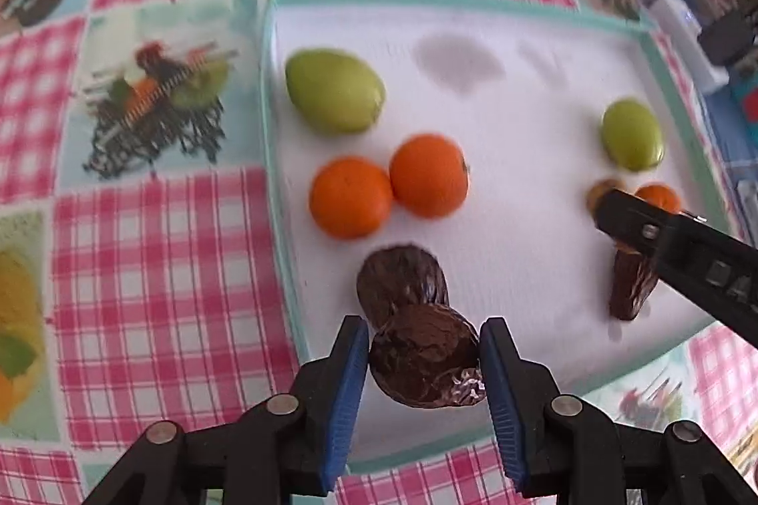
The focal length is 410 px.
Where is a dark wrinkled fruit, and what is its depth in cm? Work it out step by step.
Location: (395, 278)
Opposite edges: (357, 296), (440, 267)
Span in pixels = √((440 − 357)² + (296 − 267)²) = 88 px
True span ≈ 3.5 cm
Depth = focal length × true span / span in pixels = 410 × 3.5 / 88 = 16.3 cm
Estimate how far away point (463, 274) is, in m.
0.195
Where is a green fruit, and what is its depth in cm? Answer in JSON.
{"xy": [336, 91], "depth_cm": 16.7}
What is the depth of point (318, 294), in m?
0.171
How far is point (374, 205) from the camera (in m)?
0.162
